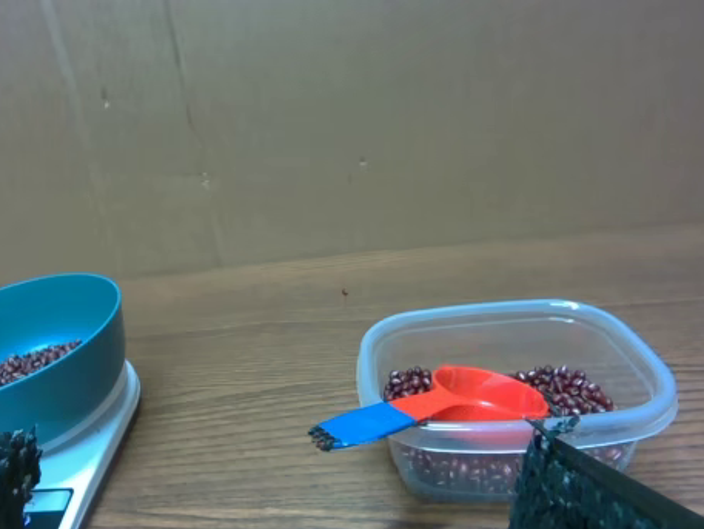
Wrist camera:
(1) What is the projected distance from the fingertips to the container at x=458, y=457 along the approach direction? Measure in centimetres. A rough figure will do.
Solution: 12
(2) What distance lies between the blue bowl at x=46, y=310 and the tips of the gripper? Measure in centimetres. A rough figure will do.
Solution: 39
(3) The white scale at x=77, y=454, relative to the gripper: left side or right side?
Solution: left
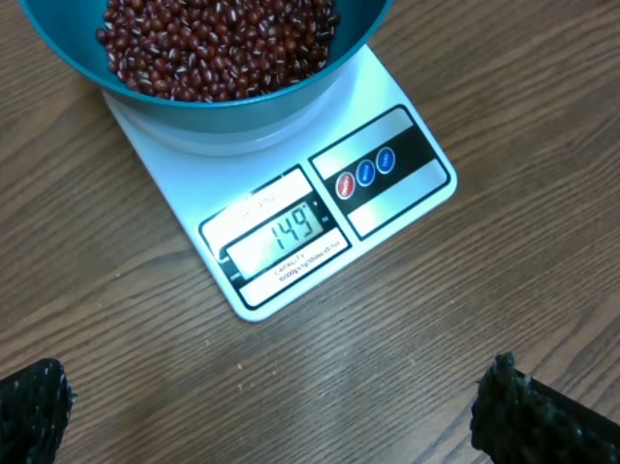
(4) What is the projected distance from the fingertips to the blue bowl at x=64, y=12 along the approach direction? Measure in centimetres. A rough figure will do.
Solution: 15
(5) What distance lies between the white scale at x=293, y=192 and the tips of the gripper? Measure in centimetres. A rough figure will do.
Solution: 16
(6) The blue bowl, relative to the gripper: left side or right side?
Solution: left
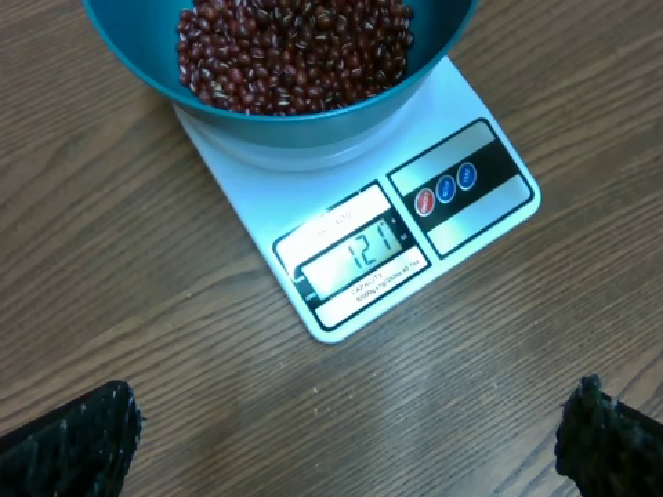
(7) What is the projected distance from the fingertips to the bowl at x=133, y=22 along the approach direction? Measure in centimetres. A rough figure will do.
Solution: 15
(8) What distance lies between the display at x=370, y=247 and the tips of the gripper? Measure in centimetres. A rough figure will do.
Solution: 15
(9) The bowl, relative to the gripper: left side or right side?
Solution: left
